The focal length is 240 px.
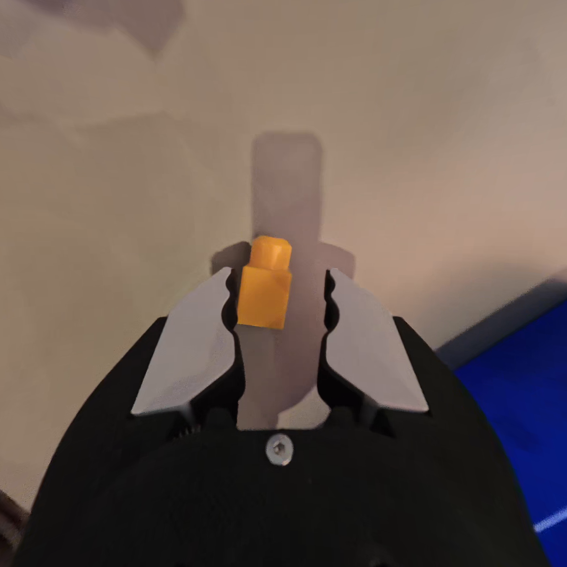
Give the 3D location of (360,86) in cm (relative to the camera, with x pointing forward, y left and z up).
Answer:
(15.8, -5.1, 13.1)

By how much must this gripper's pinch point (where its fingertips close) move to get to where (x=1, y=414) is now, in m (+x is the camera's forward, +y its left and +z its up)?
(0.049, 0.229, -0.114)

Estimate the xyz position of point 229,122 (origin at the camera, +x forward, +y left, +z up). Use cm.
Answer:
(16.0, 3.6, 10.9)

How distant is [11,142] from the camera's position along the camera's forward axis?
0.518ft

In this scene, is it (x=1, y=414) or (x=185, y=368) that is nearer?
(x=185, y=368)

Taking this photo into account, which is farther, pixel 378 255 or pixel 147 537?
pixel 378 255

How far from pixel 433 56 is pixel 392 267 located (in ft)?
0.458

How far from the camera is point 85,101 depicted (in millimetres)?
155

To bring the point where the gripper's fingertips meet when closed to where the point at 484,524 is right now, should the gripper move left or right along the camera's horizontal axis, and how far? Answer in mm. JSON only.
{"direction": "right", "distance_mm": 37}

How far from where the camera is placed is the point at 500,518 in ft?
0.145

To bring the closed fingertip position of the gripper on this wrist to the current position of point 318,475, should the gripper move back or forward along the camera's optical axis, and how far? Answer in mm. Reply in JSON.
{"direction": "back", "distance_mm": 99}

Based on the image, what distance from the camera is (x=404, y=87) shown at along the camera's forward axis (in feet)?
0.521

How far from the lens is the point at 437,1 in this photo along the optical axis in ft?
0.492

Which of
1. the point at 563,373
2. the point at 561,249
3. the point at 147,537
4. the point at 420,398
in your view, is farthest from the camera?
the point at 561,249

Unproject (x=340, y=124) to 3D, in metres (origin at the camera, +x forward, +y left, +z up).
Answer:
(0.162, -0.039, 0.108)

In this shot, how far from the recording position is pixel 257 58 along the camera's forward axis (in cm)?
15.3

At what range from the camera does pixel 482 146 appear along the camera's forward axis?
168mm

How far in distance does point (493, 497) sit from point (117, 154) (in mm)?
232

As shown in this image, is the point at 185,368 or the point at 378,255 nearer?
the point at 185,368

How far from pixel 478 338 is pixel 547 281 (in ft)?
0.222

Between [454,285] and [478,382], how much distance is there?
73mm

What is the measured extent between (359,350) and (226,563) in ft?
0.189

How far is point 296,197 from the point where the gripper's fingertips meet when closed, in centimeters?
6.1

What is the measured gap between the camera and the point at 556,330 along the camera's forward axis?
174 mm

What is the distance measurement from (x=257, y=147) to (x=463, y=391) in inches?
6.75

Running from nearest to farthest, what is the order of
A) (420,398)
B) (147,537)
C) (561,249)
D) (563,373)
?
1. (147,537)
2. (420,398)
3. (563,373)
4. (561,249)

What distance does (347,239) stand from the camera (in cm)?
17.8
